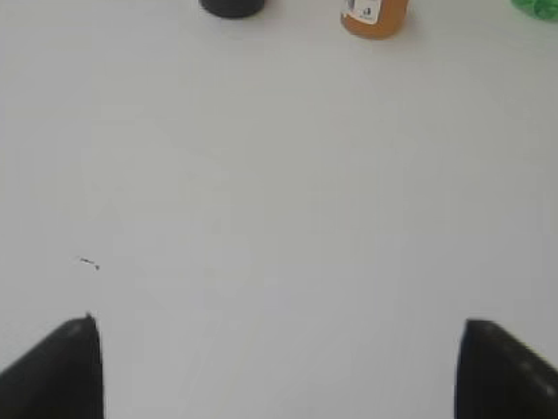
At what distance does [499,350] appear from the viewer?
104mm

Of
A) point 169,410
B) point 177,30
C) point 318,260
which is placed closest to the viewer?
point 169,410

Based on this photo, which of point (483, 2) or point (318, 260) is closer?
point (318, 260)

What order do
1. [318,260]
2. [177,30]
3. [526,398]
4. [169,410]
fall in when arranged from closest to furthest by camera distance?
1. [526,398]
2. [169,410]
3. [318,260]
4. [177,30]

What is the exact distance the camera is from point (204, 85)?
47.9 cm

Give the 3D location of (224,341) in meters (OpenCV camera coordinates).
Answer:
(-0.029, 0.070, 0.353)

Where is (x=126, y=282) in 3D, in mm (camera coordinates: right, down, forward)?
(-86, 41, 372)

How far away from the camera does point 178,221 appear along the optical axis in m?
0.40

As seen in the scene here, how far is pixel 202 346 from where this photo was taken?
1.151 ft

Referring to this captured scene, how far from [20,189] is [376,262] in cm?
22.1

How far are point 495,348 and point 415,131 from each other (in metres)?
0.38

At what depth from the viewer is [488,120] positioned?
0.48m

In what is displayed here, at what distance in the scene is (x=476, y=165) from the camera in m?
0.45

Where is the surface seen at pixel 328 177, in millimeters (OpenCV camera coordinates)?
(32, -21, 433)

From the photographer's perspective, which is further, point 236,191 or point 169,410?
point 236,191

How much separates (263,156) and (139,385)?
6.79 inches

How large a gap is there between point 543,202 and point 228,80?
233 millimetres

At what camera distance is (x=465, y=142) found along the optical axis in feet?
1.52

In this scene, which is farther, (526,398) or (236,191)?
(236,191)

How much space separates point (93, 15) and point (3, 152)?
0.503 ft

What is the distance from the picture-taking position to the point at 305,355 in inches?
13.89

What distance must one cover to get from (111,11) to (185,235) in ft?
0.75

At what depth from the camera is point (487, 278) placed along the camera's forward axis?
393 mm
